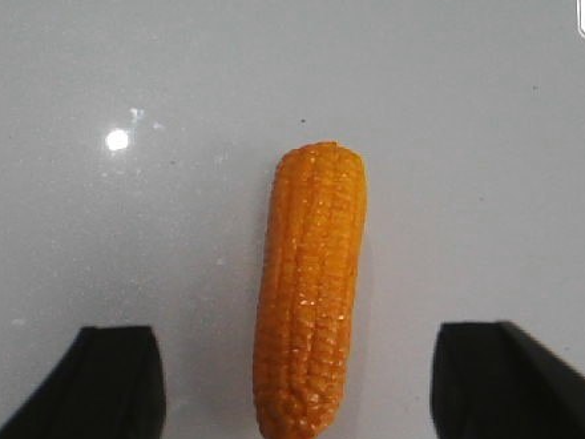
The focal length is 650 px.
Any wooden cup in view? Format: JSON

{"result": false}

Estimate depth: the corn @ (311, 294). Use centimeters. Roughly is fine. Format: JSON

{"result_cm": 26}

